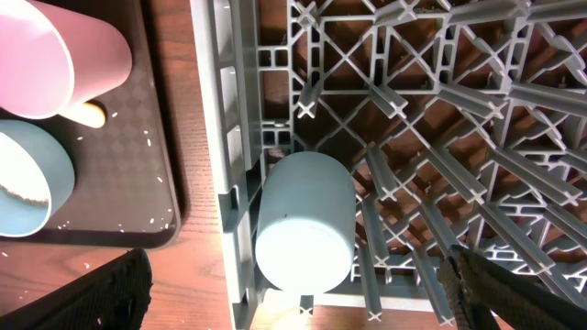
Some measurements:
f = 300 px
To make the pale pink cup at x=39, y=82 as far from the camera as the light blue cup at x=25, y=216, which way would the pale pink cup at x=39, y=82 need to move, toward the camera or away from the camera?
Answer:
away from the camera
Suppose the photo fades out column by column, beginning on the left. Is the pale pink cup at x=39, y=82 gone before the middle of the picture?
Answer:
yes
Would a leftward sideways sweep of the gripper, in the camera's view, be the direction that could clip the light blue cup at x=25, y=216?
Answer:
yes
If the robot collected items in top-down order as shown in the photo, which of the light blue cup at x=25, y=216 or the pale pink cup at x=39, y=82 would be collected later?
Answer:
the light blue cup
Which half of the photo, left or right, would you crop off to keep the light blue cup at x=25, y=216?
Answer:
right
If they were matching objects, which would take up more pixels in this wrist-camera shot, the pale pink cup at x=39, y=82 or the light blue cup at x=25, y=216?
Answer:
the pale pink cup
